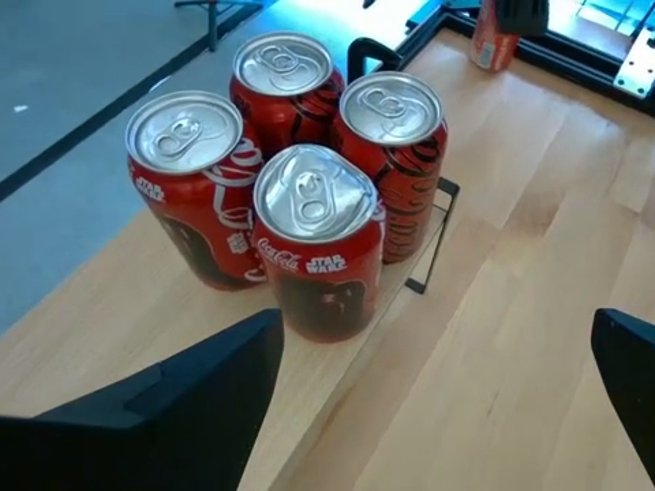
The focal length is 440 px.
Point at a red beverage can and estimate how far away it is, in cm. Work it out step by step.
Location: (493, 45)
Edge pixels: (474, 31), (518, 43)
Span in pixels = sqrt((518 - 474)^2 + (43 - 31)^2) = 46 px
Physical span: about 6.5 cm
Depth = focal length * physical span / span in pixels = 440 * 6.5 / 46 = 62.2 cm
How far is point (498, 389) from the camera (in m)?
0.430
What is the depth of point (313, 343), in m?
0.287
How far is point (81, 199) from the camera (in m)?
1.478
